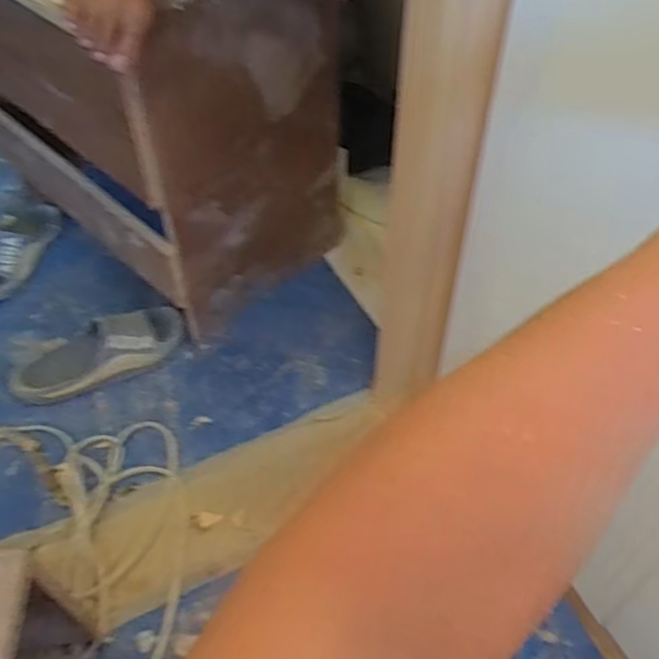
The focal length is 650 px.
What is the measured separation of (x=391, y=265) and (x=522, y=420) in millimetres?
613

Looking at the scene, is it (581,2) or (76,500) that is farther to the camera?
(76,500)

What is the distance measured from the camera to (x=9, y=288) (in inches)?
49.78

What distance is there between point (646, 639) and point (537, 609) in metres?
0.621

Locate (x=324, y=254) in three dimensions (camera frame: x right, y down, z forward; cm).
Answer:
(-0.6, -15.4, 132.3)

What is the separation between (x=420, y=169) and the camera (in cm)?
72.2

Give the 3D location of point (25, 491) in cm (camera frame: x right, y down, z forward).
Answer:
(-43.9, 23.4, 102.0)

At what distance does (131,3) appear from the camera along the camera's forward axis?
0.738m

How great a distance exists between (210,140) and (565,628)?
833mm

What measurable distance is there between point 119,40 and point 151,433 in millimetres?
591

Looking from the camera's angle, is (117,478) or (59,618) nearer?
(59,618)

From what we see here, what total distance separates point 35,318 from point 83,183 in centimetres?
26.0

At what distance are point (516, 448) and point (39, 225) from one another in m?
1.290

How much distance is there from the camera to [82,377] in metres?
1.104

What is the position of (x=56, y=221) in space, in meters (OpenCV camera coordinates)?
(-0.542, -0.221, 1.354)

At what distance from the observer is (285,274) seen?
126.2cm

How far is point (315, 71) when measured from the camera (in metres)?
0.995

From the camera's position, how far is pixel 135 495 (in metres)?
1.010

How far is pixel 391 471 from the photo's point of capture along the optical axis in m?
0.240

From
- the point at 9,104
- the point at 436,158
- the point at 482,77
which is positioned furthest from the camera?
the point at 9,104

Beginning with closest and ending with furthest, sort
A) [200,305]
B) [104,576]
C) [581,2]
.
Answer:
[581,2] → [104,576] → [200,305]

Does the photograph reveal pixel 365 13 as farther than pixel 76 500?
Yes

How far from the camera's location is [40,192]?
54.48 inches
